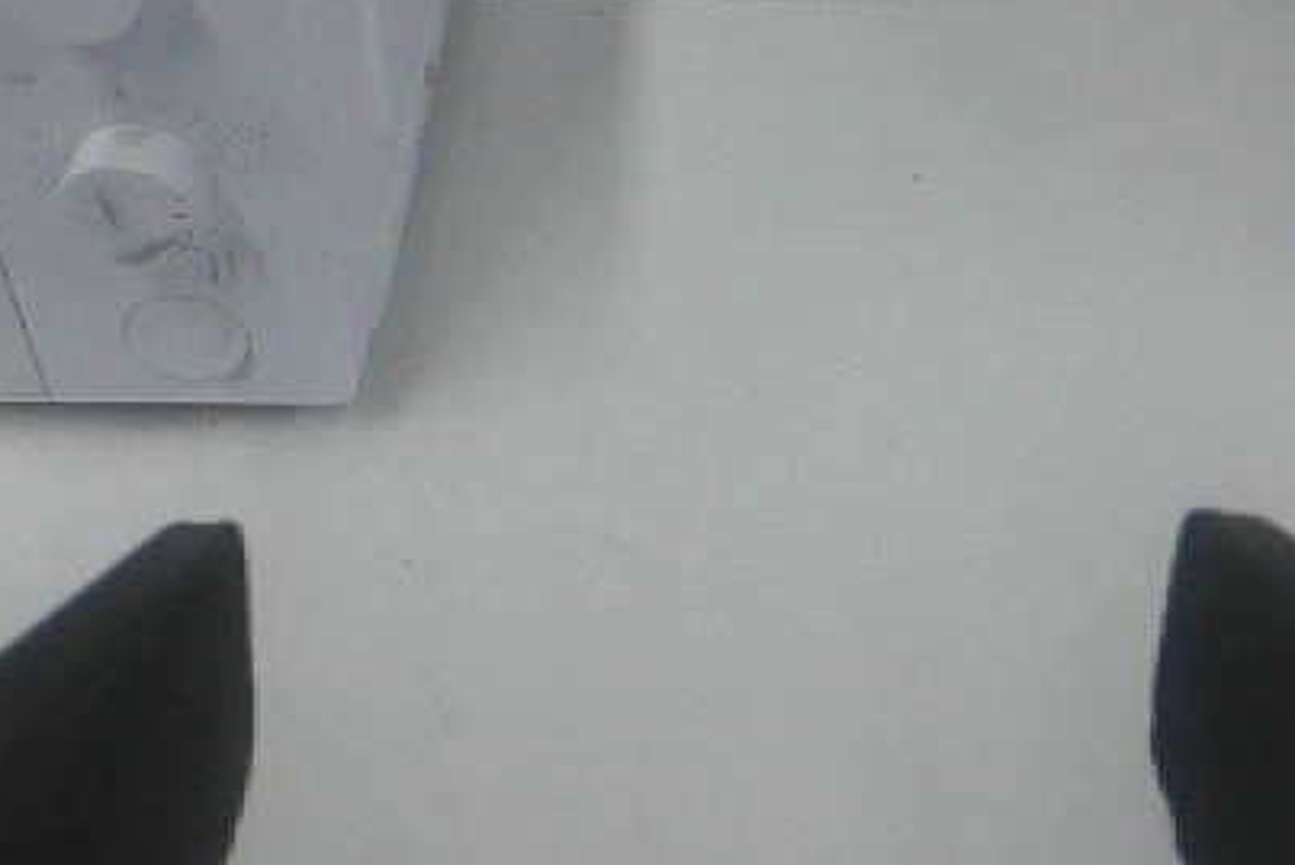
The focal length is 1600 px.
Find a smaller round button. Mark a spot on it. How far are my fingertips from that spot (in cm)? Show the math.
Where the fingertips would meet: at (708, 631), depth ~ 12.0 cm
Smaller round button: at (187, 339), depth ~ 47.2 cm
Forward = object depth - fingertip depth = 47.2 - 12.0 = 35.2 cm
Right of the fingertips ~ -15.2 cm
Down from the fingertips ~ 0.5 cm
Distance = sqrt(forward**2 + right**2 + down**2) = sqrt(35.2**2 + (-15.2)**2 + 0.5**2) = 38.3 cm
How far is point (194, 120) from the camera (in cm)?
41.7
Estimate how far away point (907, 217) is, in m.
0.590
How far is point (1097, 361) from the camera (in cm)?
53.9
